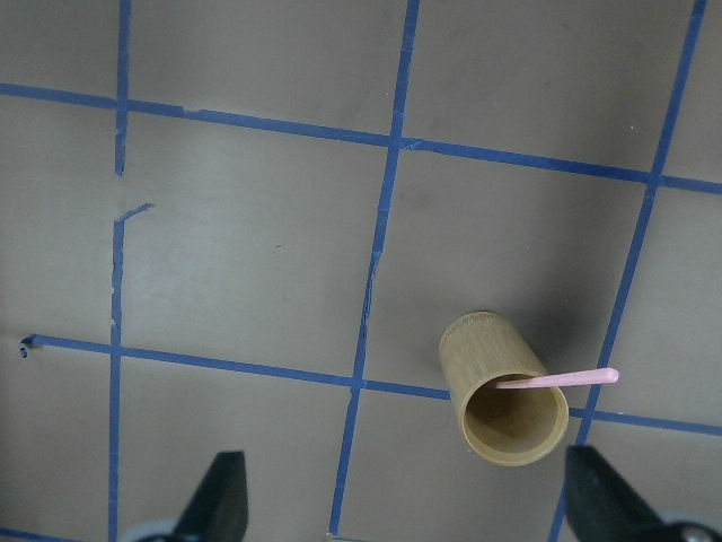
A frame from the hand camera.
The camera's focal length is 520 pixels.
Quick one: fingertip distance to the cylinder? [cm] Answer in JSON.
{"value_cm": 31.6}

